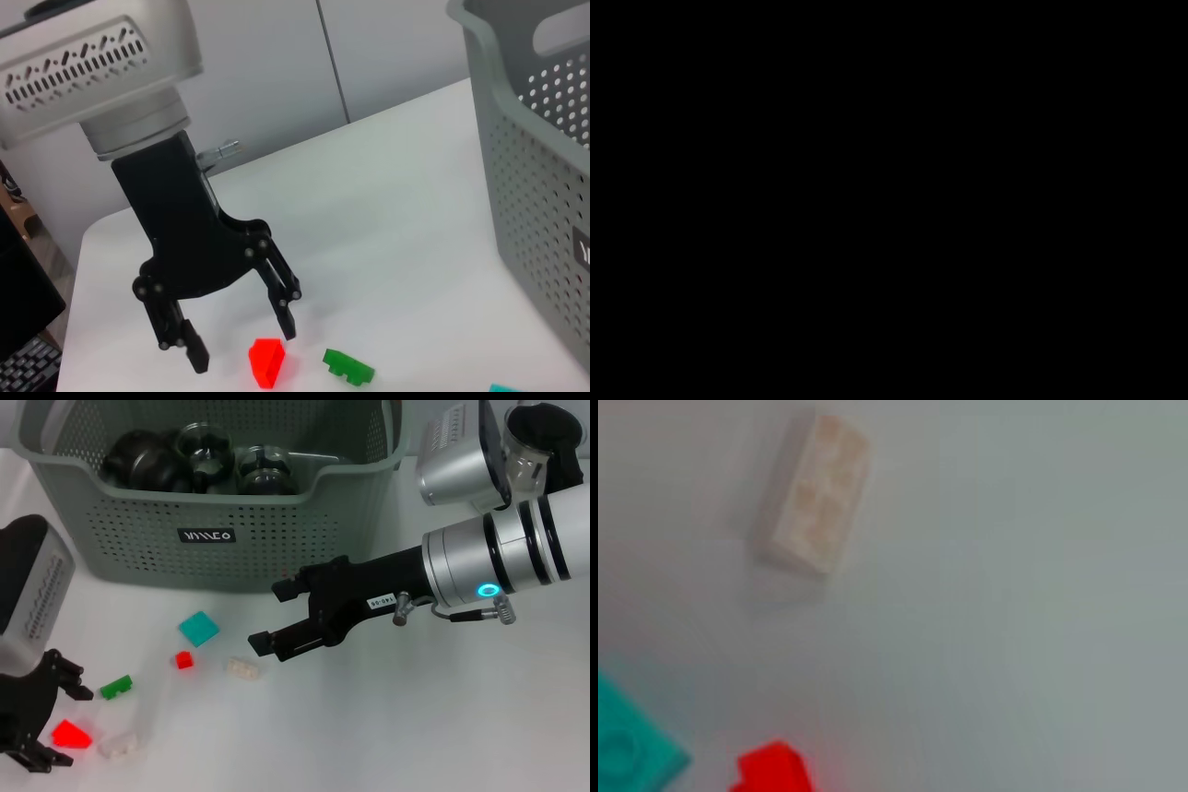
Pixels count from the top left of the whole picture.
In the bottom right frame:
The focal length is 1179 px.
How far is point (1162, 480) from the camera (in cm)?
25.6
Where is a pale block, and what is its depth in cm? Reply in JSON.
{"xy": [816, 490], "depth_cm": 24.7}
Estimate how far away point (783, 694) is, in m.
0.247
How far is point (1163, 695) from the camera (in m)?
0.244
